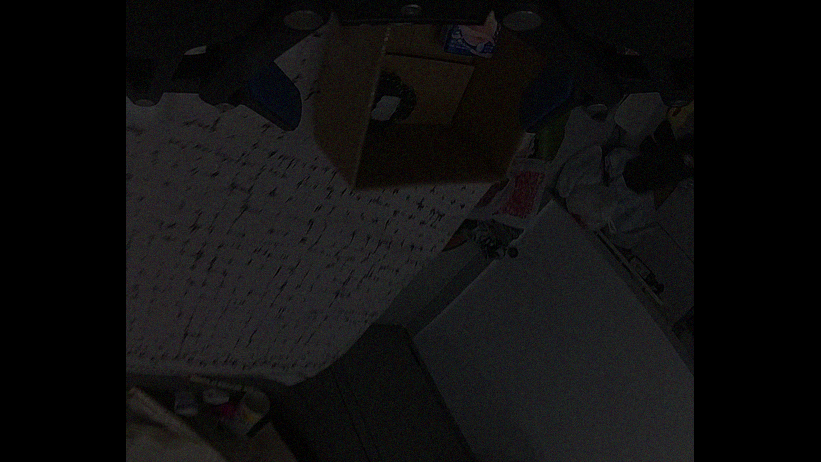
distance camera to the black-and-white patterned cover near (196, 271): 0.36 m
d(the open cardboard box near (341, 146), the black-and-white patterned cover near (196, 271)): 0.24 m
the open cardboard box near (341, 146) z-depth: 0.25 m
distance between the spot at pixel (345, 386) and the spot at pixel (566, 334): 0.83 m
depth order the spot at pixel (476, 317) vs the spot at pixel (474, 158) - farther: the spot at pixel (476, 317)
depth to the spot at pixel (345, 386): 1.27 m
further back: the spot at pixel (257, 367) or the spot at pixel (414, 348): the spot at pixel (414, 348)
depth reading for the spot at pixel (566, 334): 1.23 m
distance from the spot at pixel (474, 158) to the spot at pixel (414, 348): 1.48 m
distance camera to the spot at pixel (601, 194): 1.27 m
